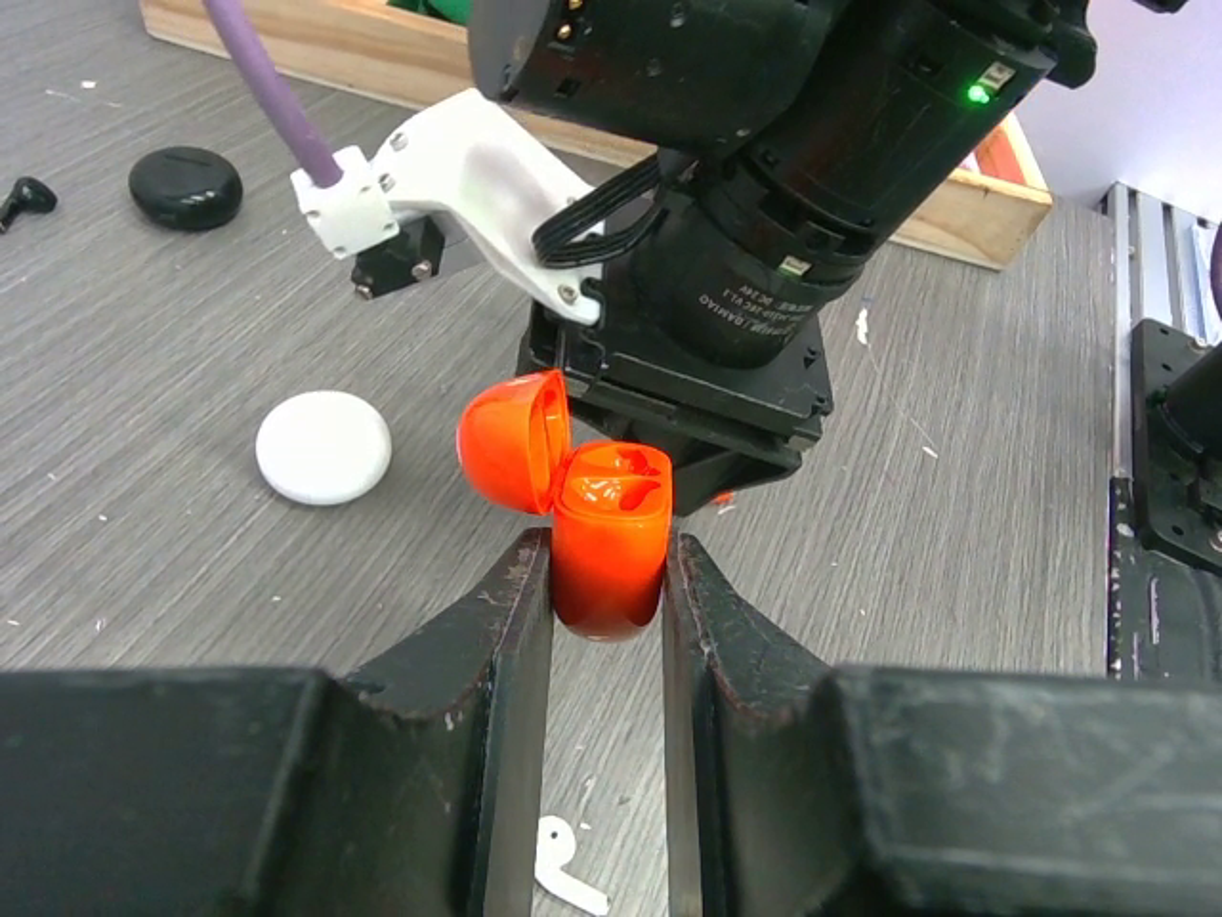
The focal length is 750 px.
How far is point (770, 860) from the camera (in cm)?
5.7
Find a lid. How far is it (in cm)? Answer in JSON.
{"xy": [516, 434], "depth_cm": 12.3}
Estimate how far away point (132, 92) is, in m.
0.416
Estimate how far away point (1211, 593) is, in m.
0.357
